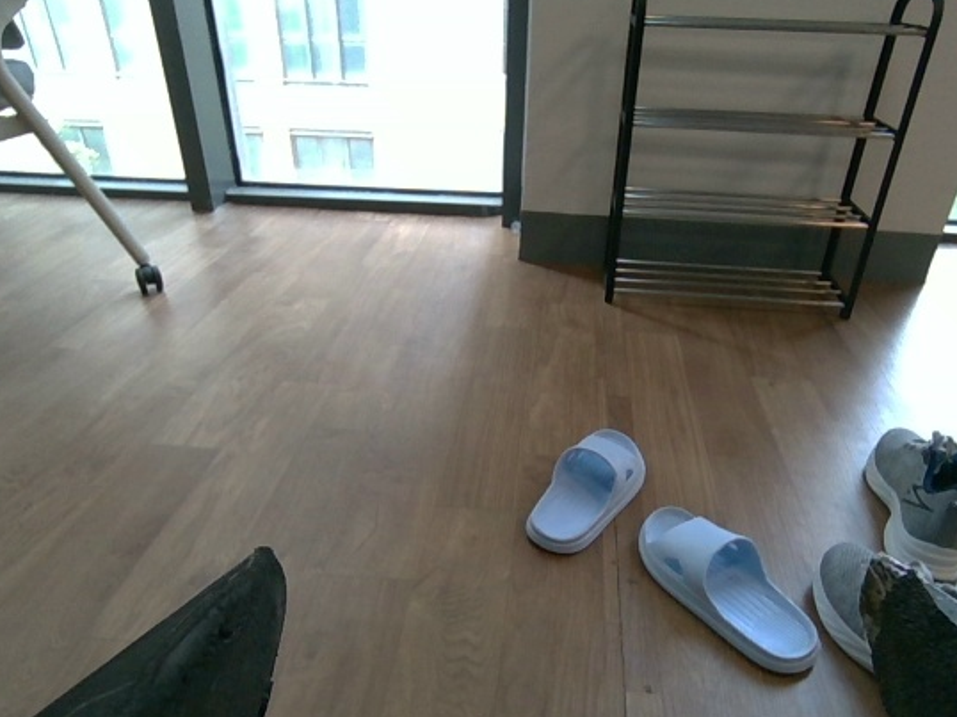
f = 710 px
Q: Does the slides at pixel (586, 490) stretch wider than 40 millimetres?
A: yes
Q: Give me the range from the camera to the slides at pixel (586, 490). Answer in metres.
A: 0.854 metres
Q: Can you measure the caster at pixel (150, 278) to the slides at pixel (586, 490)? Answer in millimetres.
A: 1132 millimetres
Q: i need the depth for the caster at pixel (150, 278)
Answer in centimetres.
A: 149.6 centimetres
